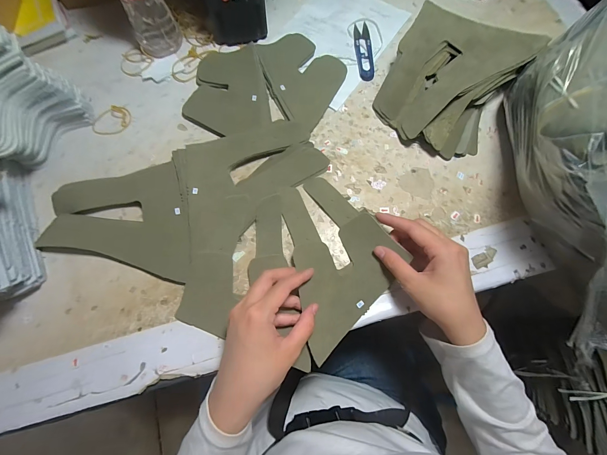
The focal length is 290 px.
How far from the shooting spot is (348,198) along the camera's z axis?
0.350m

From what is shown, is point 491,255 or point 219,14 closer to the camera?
point 491,255

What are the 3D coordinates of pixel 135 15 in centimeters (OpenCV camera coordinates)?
(-21.3, -27.0, 36.6)

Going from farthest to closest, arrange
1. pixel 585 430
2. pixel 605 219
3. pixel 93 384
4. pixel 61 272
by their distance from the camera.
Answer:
1. pixel 585 430
2. pixel 61 272
3. pixel 93 384
4. pixel 605 219

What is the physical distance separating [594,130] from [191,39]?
18.82 inches

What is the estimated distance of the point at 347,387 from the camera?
393mm

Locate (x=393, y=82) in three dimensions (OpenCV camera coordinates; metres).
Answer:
(0.113, -0.183, 0.364)

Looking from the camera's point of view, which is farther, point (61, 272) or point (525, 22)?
point (525, 22)

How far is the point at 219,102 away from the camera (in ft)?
1.243

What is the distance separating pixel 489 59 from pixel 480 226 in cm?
20.0

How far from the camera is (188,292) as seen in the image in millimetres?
309

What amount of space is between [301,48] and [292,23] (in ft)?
0.200

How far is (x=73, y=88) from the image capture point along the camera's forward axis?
350 mm

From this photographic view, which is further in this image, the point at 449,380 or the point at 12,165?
the point at 12,165

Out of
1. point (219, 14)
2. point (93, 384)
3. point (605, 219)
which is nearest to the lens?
point (605, 219)

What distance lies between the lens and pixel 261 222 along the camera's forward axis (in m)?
0.333

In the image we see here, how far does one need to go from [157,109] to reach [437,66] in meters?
0.369

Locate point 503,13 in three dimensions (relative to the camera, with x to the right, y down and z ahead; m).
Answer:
(0.304, -0.327, 0.440)

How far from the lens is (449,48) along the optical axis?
35.7 centimetres

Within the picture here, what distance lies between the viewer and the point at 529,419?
26.3 cm

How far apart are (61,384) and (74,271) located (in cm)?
11.6

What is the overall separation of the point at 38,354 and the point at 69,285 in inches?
2.89

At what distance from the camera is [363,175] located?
35.9cm
